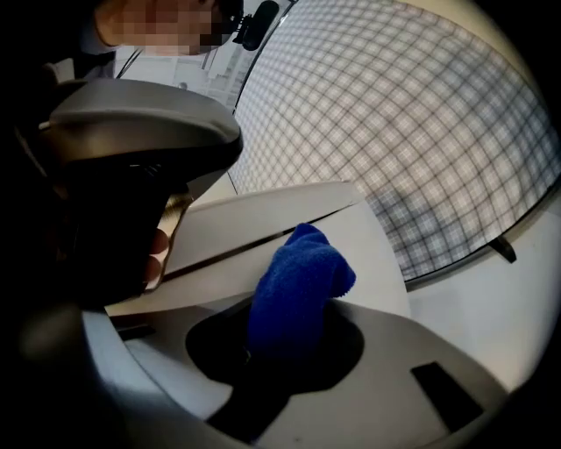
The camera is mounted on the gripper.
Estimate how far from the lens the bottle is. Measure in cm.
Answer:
Can't see any bottle
